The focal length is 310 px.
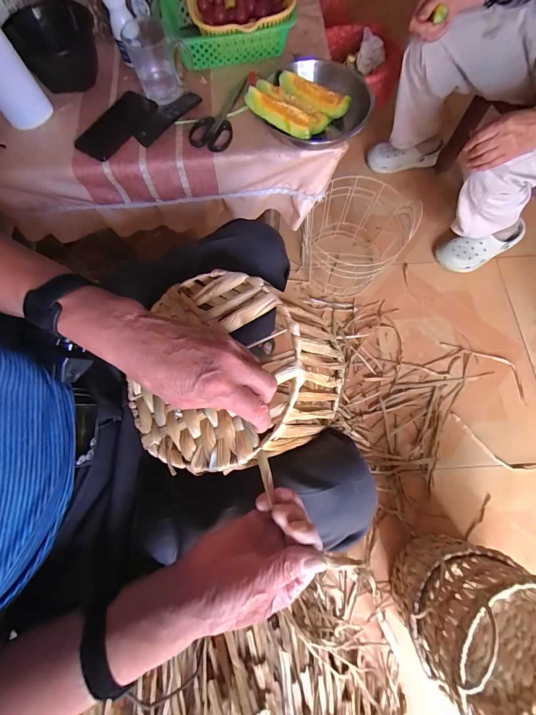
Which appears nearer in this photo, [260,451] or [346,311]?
[260,451]

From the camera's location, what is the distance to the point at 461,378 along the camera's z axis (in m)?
0.873

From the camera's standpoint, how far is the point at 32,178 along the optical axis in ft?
1.774

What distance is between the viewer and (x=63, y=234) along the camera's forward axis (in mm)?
676

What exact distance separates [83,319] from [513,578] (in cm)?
68.9

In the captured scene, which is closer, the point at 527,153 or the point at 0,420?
the point at 0,420

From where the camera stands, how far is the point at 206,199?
2.050 feet

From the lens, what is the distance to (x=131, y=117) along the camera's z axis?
1.803ft

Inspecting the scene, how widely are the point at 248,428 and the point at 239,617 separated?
5.98 inches

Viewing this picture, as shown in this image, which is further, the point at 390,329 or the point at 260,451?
the point at 390,329

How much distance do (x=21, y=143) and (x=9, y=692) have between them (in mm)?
779

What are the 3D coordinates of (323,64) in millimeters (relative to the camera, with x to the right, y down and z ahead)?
(102, -548, 542)

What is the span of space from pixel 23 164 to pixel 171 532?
674 mm

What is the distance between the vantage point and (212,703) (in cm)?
66.9

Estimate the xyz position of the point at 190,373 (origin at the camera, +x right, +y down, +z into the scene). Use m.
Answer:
(-0.067, 0.011, 0.266)

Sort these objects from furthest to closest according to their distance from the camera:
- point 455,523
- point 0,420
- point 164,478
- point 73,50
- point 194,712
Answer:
point 455,523 > point 194,712 > point 73,50 > point 164,478 > point 0,420

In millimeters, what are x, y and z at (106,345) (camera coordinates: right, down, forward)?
(-141, -13, 266)

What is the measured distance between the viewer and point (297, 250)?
96.2 cm

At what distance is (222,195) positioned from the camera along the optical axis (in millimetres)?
616

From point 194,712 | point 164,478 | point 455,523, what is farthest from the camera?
point 455,523

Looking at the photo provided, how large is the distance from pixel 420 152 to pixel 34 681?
1.372m

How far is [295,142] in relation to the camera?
51.7cm

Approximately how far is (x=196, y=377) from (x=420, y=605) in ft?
2.112
